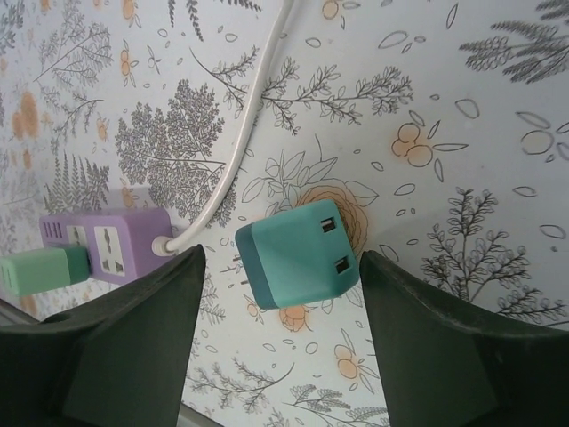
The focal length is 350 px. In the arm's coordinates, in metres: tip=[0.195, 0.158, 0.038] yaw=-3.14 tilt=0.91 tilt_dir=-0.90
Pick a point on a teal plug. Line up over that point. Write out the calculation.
Teal plug: pixel (298, 258)
Spot straight below the gripper: (282, 257)
Error right in the picture ~ 0.009 m
Error up in the picture ~ 0.001 m
Picture right, in the arm's axes = (cos(yaw), sin(yaw)) = (cos(-3.14), sin(-3.14)) = (-1.000, -0.002)
Picture up, in the arm's axes = (-sin(yaw), cos(yaw)) = (0.002, -1.000)
Move = error right * picture right + error up * picture up = 0.009 * (-1.000, -0.002) + 0.001 * (0.002, -1.000) = (-0.009, -0.001) m
Goal = tip + move = (0.195, 0.158) + (-0.009, -0.001) = (0.186, 0.157) m
Distance to move = sqrt((-0.009)**2 + (-0.001)**2) = 0.009 m
Lined up to begin with (within 0.02 m)? 0.009 < 0.02, so yes
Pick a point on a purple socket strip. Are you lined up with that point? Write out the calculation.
Purple socket strip: pixel (107, 240)
Spot straight below the gripper: (282, 257)
Error right in the picture ~ -0.148 m
Error up in the picture ~ -0.018 m (measured parallel to the ground, though from here the point appears above the landing spot)
Picture right, in the arm's axes = (cos(yaw), sin(yaw)) = (cos(-3.14), sin(-3.14)) = (-1.000, -0.002)
Picture up, in the arm's axes = (-sin(yaw), cos(yaw)) = (0.002, -1.000)
Move = error right * picture right + error up * picture up = -0.148 * (-1.000, -0.002) + (-0.018) * (0.002, -1.000) = (0.148, 0.018) m
Goal = tip + move = (0.195, 0.158) + (0.148, 0.018) = (0.343, 0.176) m
Distance to move = sqrt(0.148**2 + 0.018**2) = 0.149 m
Lined up (within 0.02 m)? 0.149 >= 0.02, so no
